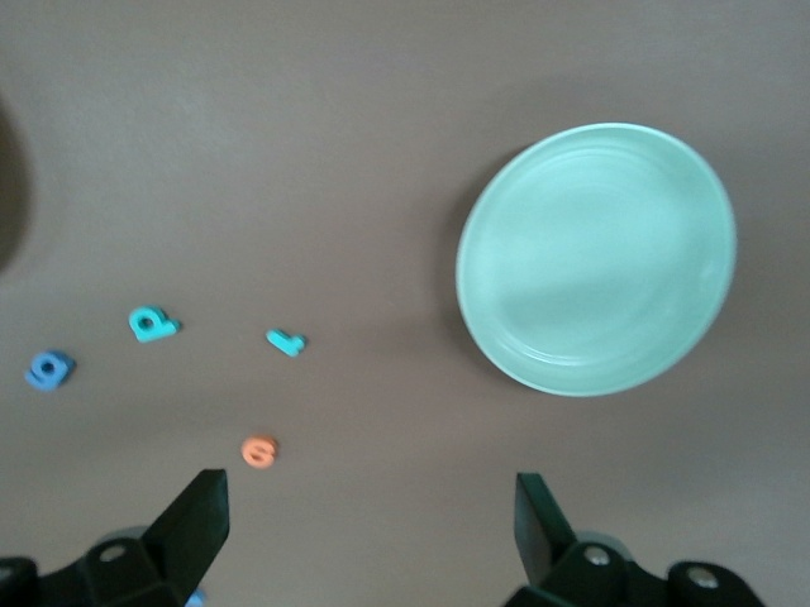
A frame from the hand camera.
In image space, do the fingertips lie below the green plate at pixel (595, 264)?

Yes.

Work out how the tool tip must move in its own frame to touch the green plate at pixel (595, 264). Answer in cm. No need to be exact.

15 centimetres to the right, 7 centimetres up and 21 centimetres forward to reach the green plate.

